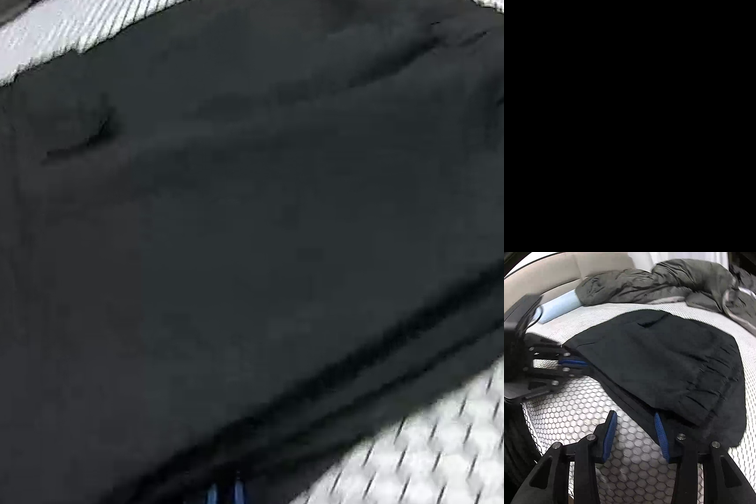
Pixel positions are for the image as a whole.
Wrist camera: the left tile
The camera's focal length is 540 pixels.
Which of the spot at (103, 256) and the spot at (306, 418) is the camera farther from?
spot at (103, 256)
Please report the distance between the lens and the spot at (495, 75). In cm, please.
18.7
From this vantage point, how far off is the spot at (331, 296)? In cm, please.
14.6
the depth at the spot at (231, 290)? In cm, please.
15.2
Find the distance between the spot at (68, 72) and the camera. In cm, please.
26.1
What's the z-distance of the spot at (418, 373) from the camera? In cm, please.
14.5
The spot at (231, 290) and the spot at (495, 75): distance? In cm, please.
13.2
